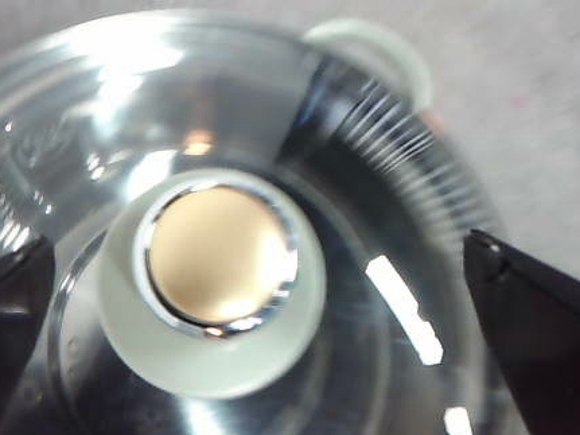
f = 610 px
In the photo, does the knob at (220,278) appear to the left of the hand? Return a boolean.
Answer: true
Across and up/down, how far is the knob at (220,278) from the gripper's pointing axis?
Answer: 1.1cm left, 2.6cm down
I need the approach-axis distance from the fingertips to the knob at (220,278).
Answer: 2.9cm
